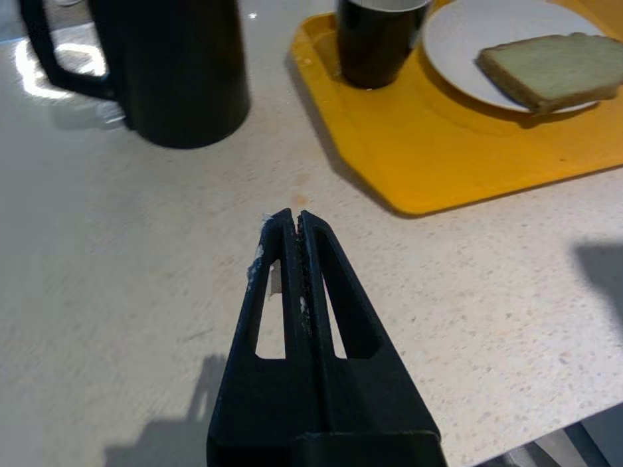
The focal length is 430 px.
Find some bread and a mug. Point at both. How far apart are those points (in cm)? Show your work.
Bread: at (557, 72), depth ≈ 43.4 cm
Mug: at (380, 24), depth ≈ 39.9 cm
Gap across the image ≈ 19.5 cm
Depth gap = 43.4 - 39.9 = 3.5 cm
Total distance = sqrt(gap across the image^2 + depth gap^2) = sqrt(19.5^2 + 3.5^2) = 19.8 cm
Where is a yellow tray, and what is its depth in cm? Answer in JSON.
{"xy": [445, 151], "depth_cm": 42.4}
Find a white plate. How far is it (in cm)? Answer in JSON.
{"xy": [471, 25], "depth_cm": 50.6}
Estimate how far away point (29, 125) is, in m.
0.457
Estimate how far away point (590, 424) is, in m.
0.298
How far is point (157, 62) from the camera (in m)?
0.358
